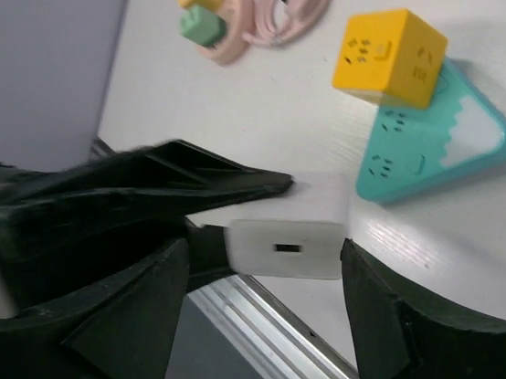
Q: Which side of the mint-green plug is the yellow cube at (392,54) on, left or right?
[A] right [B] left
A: [A]
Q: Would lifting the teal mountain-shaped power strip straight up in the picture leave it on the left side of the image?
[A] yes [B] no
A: [B]
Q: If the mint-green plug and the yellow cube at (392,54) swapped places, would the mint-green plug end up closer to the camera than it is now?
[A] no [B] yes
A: [B]
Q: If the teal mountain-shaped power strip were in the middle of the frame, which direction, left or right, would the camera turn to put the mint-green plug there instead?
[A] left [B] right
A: [A]
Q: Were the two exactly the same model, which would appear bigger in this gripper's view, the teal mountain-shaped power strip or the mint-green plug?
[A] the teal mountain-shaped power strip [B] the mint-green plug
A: [A]
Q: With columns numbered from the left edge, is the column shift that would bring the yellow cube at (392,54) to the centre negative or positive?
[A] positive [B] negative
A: [B]
